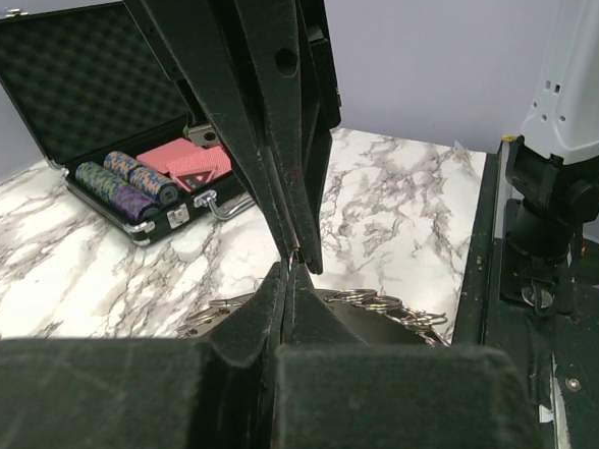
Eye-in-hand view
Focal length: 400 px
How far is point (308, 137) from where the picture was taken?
Roughly 167 mm.
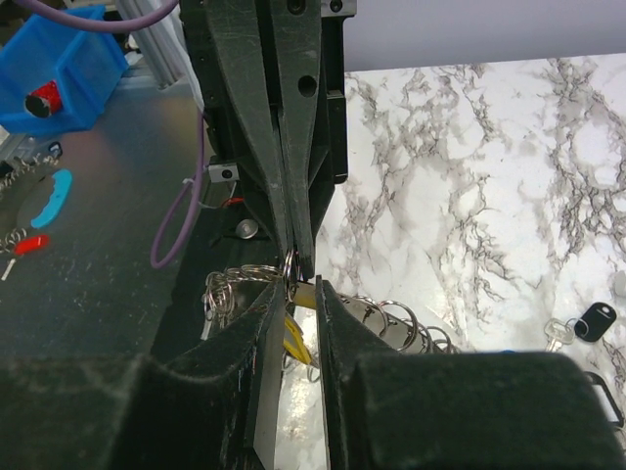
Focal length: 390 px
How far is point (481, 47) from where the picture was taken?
Roughly 625 mm.
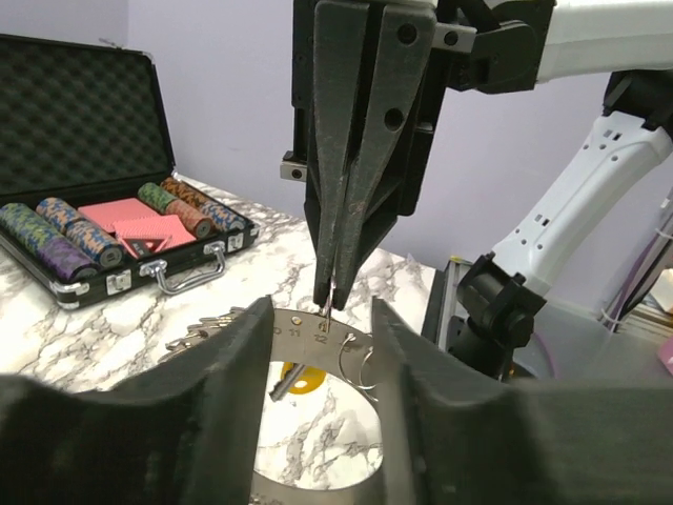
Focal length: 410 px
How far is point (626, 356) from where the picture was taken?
Roughly 655 mm.
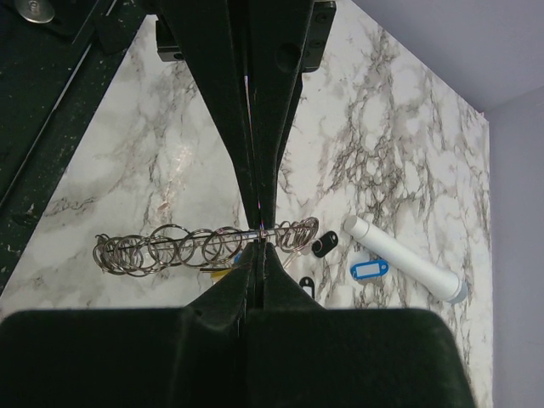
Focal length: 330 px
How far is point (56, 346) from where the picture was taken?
Roughly 32 mm.
